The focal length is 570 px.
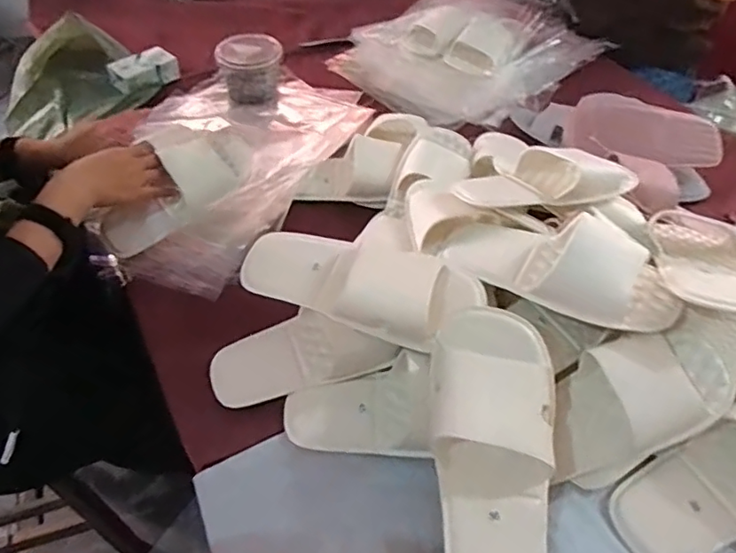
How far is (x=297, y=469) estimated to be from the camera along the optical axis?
1.893 feet

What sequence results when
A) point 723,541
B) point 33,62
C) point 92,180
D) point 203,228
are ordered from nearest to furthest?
point 723,541 → point 92,180 → point 203,228 → point 33,62

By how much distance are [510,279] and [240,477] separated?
34.7 cm

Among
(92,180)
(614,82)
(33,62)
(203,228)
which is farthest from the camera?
(614,82)

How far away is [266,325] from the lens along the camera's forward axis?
0.666 metres

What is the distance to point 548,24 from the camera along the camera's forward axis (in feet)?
3.722

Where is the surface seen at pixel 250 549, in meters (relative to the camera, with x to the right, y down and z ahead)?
(-0.109, 0.252, 0.531)

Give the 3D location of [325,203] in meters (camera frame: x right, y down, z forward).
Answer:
(-0.062, -0.106, 0.818)

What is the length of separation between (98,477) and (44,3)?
3.290 feet

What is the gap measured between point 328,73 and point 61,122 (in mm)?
498

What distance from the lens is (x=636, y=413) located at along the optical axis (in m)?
0.537

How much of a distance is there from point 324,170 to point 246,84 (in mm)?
285

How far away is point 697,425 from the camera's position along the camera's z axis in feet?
1.838

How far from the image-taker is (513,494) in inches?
20.89

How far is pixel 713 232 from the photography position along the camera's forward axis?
728mm

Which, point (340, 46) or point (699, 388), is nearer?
point (699, 388)

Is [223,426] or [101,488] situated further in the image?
[101,488]

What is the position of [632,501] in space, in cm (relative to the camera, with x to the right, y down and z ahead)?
(25.1, 21.3, 56.8)

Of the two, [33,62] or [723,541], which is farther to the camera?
[33,62]

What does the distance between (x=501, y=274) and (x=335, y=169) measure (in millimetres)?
338

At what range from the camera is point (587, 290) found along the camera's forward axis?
1.916ft

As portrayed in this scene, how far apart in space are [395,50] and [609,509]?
85.4 cm

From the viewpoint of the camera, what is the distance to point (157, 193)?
730mm
